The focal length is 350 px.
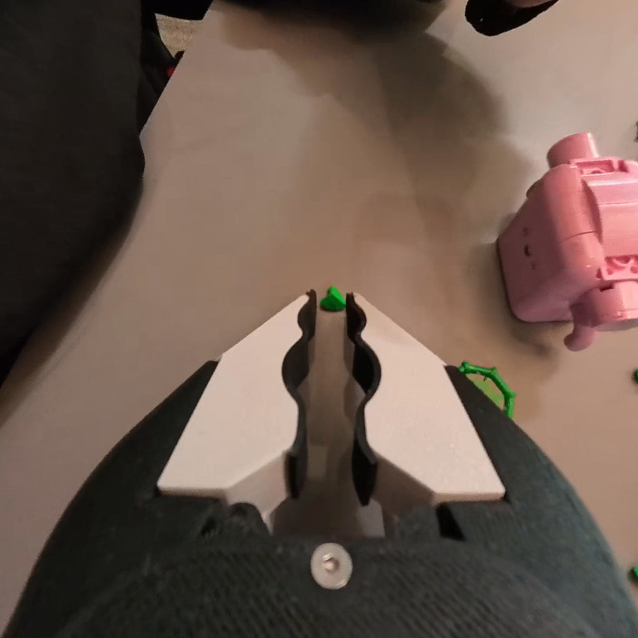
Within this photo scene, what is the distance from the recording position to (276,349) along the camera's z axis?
0.100 meters

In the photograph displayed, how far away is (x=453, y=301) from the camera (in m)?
0.159

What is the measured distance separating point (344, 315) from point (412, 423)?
0.090 metres

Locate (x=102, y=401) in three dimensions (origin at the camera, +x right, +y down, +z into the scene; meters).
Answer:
(-0.096, 0.037, 0.158)

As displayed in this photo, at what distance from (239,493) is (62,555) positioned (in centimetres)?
2.7

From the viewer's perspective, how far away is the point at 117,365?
163 millimetres

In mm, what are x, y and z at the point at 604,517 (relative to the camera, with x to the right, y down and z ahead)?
(110, 76, 126)

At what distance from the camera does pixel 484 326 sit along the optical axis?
15.4 cm

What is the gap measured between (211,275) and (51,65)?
0.108 metres

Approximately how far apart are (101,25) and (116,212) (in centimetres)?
9.0

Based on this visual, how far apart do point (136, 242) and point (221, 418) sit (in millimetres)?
141

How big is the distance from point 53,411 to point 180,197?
119 millimetres

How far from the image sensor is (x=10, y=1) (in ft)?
0.473

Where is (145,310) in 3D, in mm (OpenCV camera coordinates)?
(-83, -4, 171)

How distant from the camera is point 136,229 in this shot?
0.186 m

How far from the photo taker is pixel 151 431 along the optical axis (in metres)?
0.076

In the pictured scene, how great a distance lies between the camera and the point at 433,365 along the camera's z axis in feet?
0.303

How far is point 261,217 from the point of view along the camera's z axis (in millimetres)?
182
